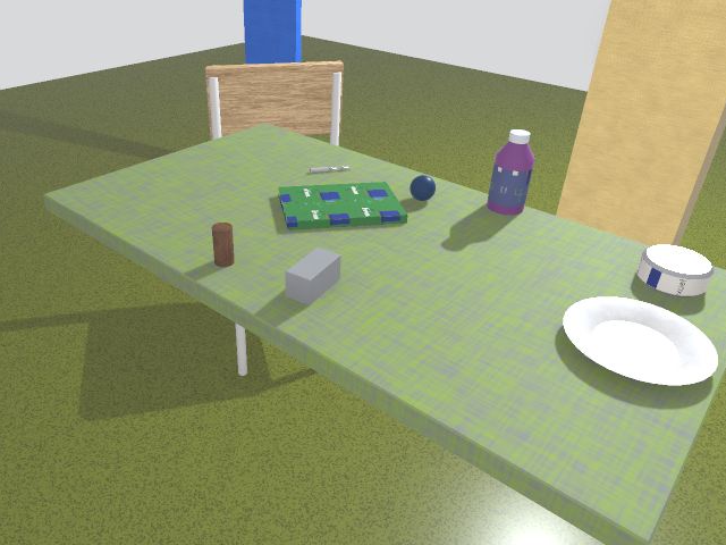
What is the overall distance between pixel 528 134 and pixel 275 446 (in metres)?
1.094

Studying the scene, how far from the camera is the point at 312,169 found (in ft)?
3.590

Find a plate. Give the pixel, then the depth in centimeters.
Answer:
(640, 341), 72.2 centimeters

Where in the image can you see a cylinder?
[222,244]

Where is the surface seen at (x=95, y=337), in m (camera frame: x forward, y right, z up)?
(1.975, -0.902, -0.220)

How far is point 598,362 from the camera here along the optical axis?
665 mm

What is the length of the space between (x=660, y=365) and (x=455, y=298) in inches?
9.35

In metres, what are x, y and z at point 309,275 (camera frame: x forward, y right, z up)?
(0.733, -0.066, -0.003)

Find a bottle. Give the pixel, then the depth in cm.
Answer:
(512, 175), 95.9 cm

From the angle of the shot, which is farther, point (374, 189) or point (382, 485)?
point (382, 485)

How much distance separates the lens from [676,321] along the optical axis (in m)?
0.744

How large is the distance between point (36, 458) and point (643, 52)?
2.030 metres

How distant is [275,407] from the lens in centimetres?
176.7

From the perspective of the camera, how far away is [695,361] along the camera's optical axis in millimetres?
685

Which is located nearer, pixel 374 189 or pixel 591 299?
pixel 591 299

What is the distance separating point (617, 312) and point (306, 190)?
504 mm

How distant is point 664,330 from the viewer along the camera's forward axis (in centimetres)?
73.8

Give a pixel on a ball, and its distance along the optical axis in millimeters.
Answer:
(422, 187), 994 millimeters

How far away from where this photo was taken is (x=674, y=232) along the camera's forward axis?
1.951 metres

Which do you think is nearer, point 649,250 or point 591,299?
point 591,299

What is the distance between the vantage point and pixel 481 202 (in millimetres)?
1030
